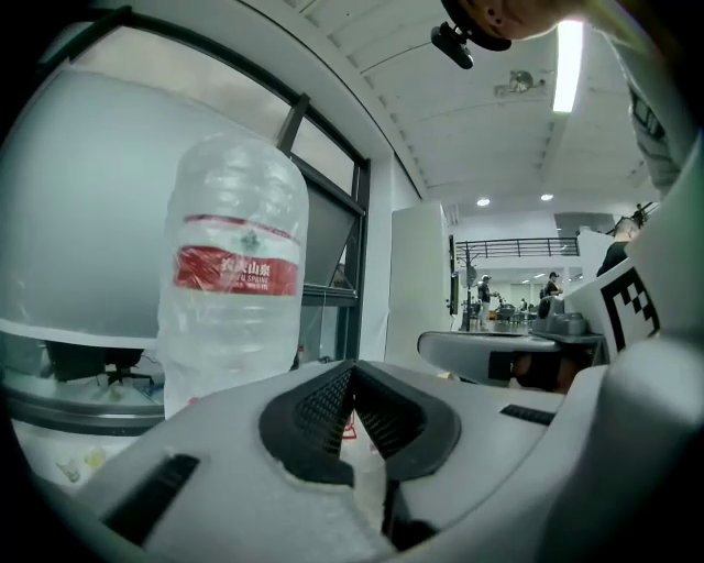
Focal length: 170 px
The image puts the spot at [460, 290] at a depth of 1602 mm.
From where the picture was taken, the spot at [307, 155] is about 1108 mm away.
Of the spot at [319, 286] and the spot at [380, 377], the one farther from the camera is the spot at [319, 286].
